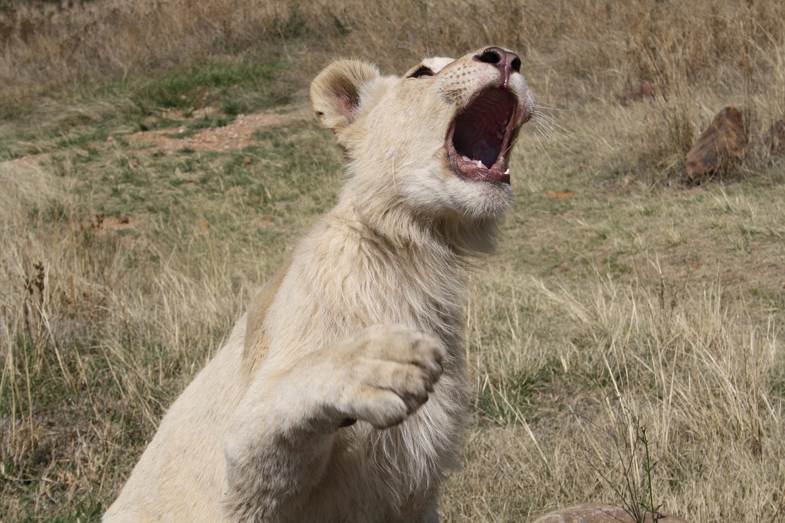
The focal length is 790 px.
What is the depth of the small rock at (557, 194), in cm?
950.0
